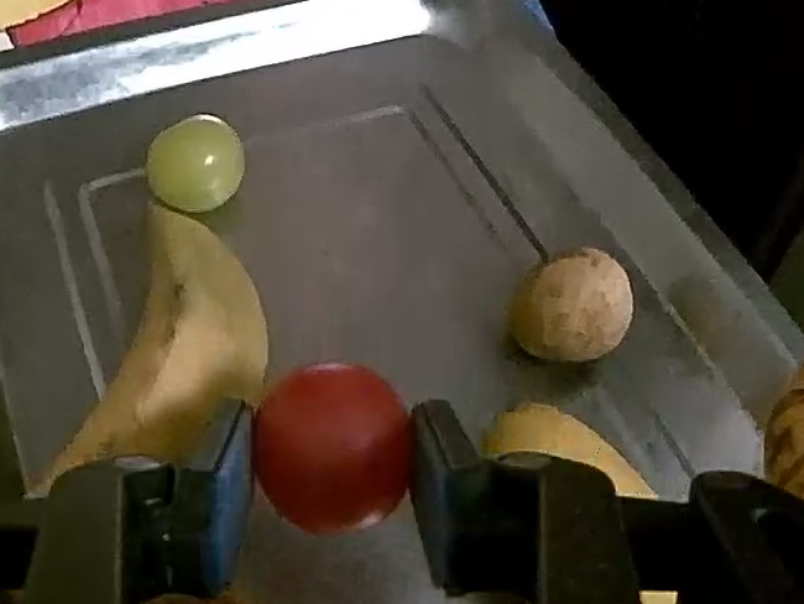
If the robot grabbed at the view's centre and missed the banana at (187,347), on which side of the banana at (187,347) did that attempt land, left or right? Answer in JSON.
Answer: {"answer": "right"}
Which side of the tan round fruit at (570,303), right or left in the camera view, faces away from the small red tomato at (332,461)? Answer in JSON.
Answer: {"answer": "right"}
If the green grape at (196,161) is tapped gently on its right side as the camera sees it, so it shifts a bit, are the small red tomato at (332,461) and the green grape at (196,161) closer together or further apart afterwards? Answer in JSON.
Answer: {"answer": "further apart"}
